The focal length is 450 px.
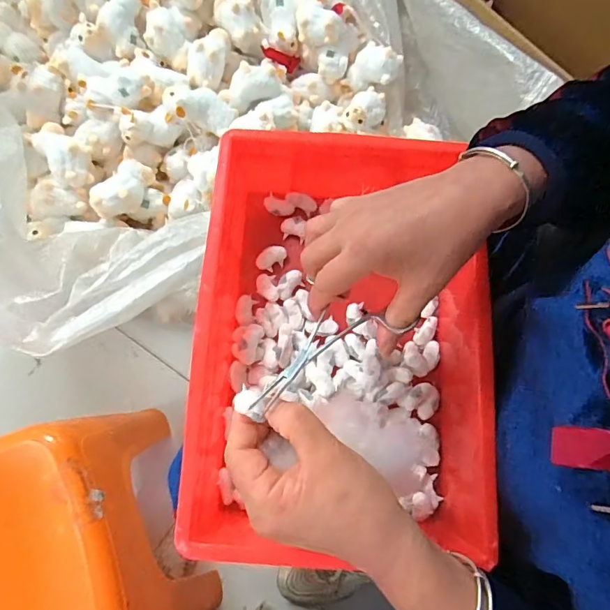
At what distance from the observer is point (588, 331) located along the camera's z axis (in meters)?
0.26

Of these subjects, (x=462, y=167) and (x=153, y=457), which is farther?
(x=153, y=457)

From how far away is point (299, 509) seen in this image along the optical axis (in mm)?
255

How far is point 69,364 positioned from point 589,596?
0.90 m

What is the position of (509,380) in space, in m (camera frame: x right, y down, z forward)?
(0.175, 0.065, 0.385)

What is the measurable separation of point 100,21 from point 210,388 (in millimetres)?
769

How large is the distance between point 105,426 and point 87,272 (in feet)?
0.77

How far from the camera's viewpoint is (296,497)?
25.8 centimetres

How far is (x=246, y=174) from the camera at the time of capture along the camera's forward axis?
45.2 cm

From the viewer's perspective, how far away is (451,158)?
1.409 ft

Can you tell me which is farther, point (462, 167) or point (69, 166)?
point (69, 166)

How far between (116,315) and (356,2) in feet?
2.55

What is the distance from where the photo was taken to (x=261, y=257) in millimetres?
473

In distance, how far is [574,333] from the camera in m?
0.28

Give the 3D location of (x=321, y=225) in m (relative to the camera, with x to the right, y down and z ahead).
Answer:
(0.012, -0.061, 0.343)

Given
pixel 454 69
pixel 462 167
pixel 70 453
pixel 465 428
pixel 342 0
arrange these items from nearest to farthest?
1. pixel 462 167
2. pixel 465 428
3. pixel 70 453
4. pixel 454 69
5. pixel 342 0

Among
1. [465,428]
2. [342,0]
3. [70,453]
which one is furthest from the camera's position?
[342,0]

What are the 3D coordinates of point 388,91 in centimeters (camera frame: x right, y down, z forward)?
(16.8, -43.0, 91.0)

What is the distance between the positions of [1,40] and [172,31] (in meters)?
0.37

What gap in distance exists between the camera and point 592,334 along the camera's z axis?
0.846 feet

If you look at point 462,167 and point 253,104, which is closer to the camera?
point 462,167

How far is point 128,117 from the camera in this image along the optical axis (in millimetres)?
785

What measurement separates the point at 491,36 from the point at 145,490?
0.98 meters
